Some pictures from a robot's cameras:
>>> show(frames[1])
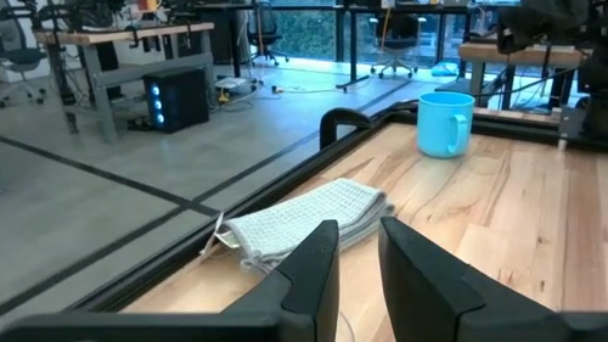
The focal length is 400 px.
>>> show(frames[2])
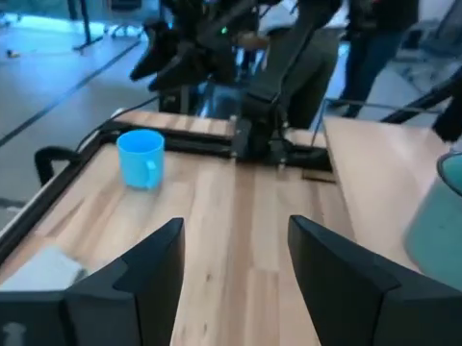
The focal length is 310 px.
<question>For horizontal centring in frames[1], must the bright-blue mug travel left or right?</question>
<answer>left</answer>
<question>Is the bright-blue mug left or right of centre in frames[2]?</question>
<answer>left</answer>
